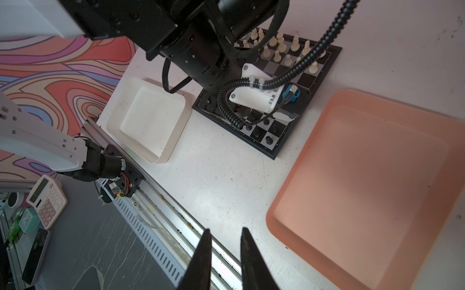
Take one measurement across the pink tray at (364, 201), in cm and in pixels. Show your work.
True size ≈ 27.1 cm
Edge pixels: (325, 276), (413, 107)
Size in pixels = √((413 - 325)² + (276 - 107)²) = 191 px
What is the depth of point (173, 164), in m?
0.439
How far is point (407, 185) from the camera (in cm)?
25.4
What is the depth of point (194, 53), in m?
0.171
